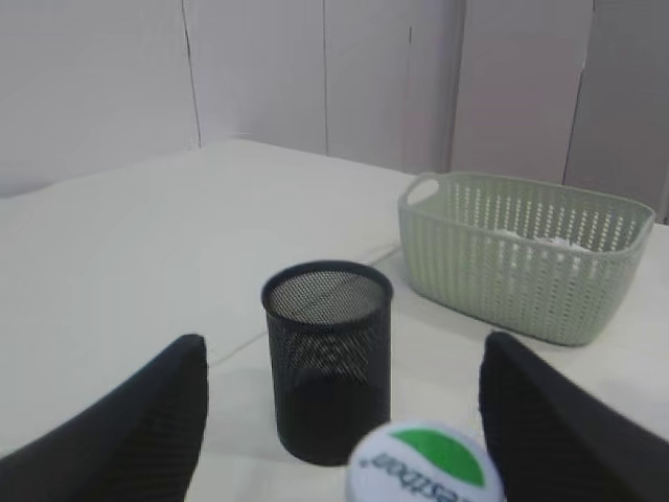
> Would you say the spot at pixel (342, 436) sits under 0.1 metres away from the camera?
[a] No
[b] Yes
[a] No
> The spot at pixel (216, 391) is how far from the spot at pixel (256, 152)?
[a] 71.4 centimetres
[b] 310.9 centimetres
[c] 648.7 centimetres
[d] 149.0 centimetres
[a] 71.4 centimetres
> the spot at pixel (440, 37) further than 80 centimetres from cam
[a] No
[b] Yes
[b] Yes
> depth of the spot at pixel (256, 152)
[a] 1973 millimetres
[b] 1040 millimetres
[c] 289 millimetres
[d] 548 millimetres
[b] 1040 millimetres
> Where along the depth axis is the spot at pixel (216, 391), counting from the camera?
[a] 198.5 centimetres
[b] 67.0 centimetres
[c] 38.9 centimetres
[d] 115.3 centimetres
[c] 38.9 centimetres
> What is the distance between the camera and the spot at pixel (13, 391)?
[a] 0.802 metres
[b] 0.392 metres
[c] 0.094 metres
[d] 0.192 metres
[b] 0.392 metres
